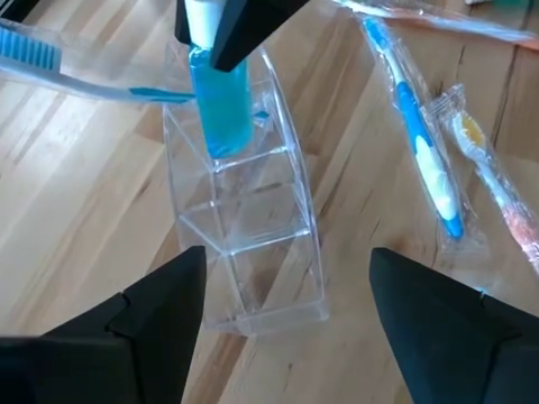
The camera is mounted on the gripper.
Horizontally, the tube at pixel [222, 100] is offset from the gripper to the left.
Relative to where the jaws point in the wrist view, the tube at pixel [222, 100] is 4.3 centimeters up.
Counting only the direction the gripper points, the tube at pixel [222, 100] is ahead of the jaw tips by 9.3 centimeters.
